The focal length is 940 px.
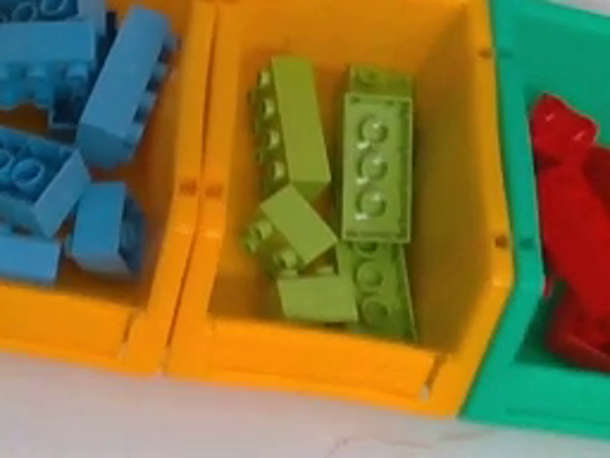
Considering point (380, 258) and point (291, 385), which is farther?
point (380, 258)

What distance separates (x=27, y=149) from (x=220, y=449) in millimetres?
144

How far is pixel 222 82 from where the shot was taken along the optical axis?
14.12 inches

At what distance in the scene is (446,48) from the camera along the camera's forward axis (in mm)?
428

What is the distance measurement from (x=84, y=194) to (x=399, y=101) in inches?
6.03

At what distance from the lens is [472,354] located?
37.3 cm

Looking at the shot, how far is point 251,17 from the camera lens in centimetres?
42.3

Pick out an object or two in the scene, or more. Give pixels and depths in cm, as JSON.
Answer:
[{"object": "green bin", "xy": [599, 411], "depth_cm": 40.0}, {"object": "light green bricks", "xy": [353, 201], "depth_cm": 41.6}, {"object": "blue bricks", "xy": [27, 141], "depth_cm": 36.7}]

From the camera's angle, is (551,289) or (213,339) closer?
(213,339)

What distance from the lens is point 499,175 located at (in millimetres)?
382

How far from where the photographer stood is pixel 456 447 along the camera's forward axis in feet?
1.359

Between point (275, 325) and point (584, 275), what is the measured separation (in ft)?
0.469

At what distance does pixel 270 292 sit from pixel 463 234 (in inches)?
3.20

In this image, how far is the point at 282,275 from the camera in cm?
39.2

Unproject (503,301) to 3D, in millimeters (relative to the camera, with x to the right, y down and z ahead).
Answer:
(74, 27, 366)

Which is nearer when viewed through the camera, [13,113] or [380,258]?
[13,113]

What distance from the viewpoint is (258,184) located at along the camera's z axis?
42.8 cm

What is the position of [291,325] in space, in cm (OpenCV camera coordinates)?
(-0.6, 3.8, 38.0)
